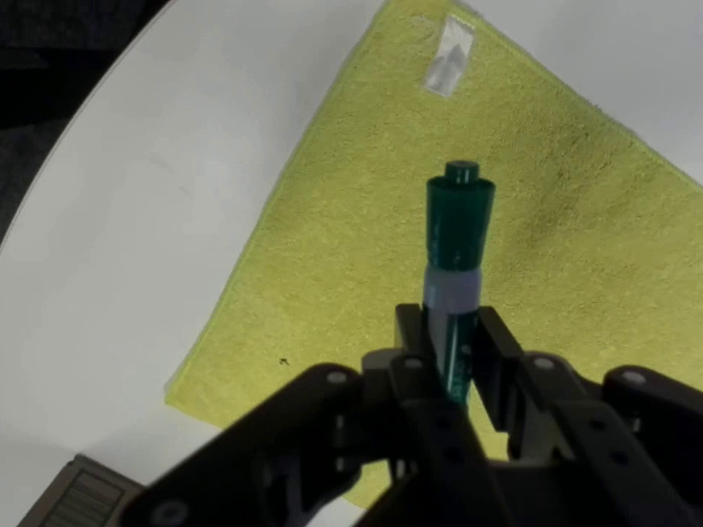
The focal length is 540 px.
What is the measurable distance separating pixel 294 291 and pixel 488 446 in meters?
0.17

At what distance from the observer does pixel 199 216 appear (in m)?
0.34

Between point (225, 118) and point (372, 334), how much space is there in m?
0.16

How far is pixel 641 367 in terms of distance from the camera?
12.4 centimetres

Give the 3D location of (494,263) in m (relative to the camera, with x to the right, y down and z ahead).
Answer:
(0.088, 0.000, 0.329)

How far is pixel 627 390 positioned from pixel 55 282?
0.36 meters

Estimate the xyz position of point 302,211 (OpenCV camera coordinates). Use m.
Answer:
(-0.030, -0.032, 0.328)

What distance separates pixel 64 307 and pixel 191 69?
0.19m

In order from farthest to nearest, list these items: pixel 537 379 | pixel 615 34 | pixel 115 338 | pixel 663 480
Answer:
1. pixel 115 338
2. pixel 615 34
3. pixel 537 379
4. pixel 663 480

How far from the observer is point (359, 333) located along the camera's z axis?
0.36m

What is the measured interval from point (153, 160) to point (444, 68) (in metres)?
0.18

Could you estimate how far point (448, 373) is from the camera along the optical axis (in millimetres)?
162

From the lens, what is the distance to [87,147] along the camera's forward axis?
1.074 feet

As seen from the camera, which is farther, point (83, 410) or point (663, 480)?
point (83, 410)

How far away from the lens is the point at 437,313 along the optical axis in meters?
0.16

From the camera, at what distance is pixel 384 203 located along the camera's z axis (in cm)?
32.2

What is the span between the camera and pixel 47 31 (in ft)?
3.37

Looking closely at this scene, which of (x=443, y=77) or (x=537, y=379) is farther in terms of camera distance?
(x=443, y=77)

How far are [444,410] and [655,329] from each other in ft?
0.95

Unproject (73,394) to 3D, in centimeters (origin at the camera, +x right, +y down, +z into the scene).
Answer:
(-20.8, 9.8, 40.1)

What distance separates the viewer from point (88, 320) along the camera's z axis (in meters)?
0.38

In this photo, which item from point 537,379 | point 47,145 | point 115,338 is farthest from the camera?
point 47,145

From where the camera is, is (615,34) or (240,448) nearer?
(240,448)
